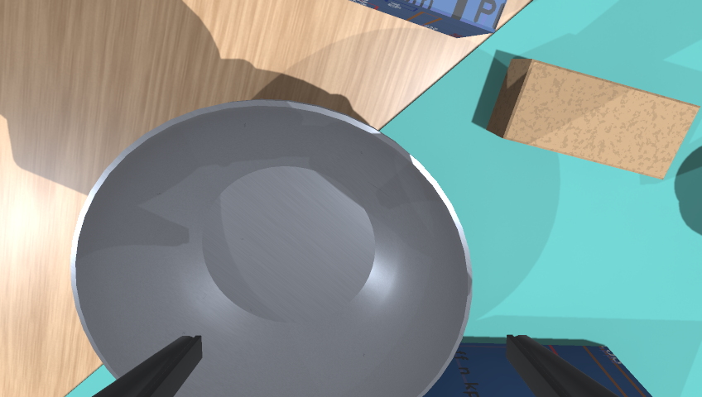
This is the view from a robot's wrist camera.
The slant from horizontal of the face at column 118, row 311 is 68°.
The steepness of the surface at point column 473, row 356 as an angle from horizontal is 90°.
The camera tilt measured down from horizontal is 71°.
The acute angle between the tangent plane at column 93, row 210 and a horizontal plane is 86°.
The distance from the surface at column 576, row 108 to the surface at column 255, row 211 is 0.129 m.
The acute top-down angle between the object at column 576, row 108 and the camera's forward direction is 72°.
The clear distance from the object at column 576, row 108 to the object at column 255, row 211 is 0.033 m.
